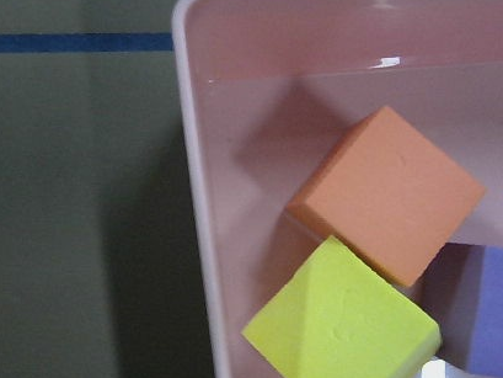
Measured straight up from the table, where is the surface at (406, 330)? 6.5 cm
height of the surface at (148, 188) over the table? 0.0 cm
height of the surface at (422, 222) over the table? 6.1 cm
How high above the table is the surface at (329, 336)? 6.3 cm
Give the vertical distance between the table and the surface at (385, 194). 5.9 cm
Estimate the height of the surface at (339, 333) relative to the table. 6.3 cm
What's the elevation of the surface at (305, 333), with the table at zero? 6.2 cm
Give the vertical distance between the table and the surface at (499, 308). 5.8 cm
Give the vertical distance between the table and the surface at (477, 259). 4.8 cm
